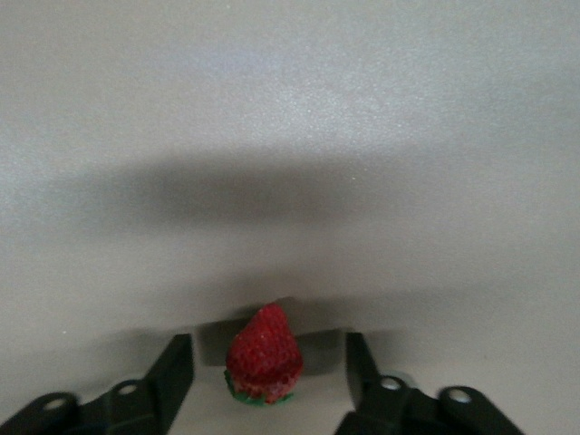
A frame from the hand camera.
The point at [454, 244] has a depth from the camera of 5.6 in.
distance from the point at [14, 92] to the point at [165, 111] is roughly 2.3 in
Measured from the camera, the point at [33, 76] is 5.1 in away.
The estimated distance from the point at [454, 244] to the point at [215, 201] is 3.9 in.
